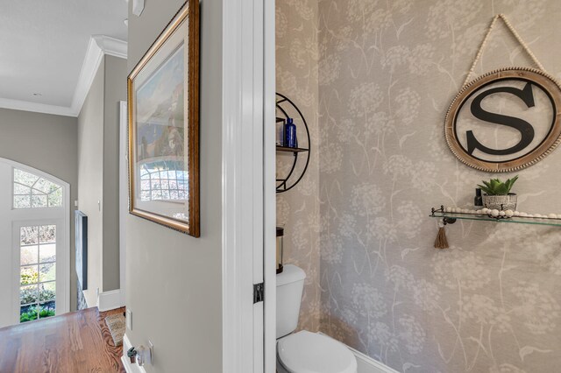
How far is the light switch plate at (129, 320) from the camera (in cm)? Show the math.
Endpoints: (129, 309), (129, 329)
Real size ≈ 12.7 cm
Apparent size = 329 − 309 = 20 px
Focal length ≈ 300 px
Depth = focal length × real size ÷ apparent size = 300 × 12.7 ÷ 20 = 190.5 cm
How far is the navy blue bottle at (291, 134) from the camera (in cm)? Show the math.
Endpoints: (290, 117), (290, 148)
Real size ≈ 18.7 cm
Apparent size = 148 − 117 = 31 px
Depth = focal length × real size ÷ apparent size = 300 × 18.7 ÷ 31 = 181.0 cm
